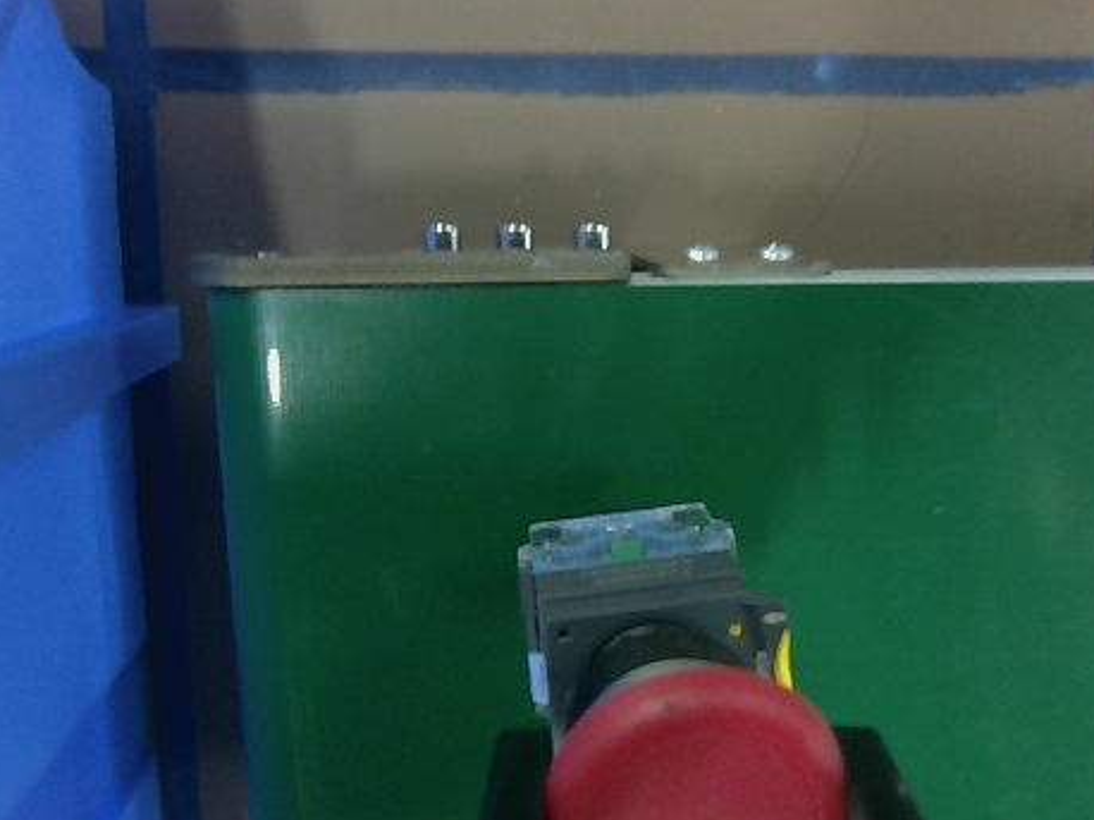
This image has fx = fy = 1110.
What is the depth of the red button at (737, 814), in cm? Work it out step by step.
Physical size ≈ 3.6 cm
Edges: (548, 814), (841, 814)
Size in pixels = 841 − 548 = 293 px
Distance = focal length × physical size / size in pixels = 1110 × 3.6 / 293 = 13.6 cm
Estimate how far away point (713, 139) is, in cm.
27.3
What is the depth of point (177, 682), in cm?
28.0
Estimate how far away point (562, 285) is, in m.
0.20
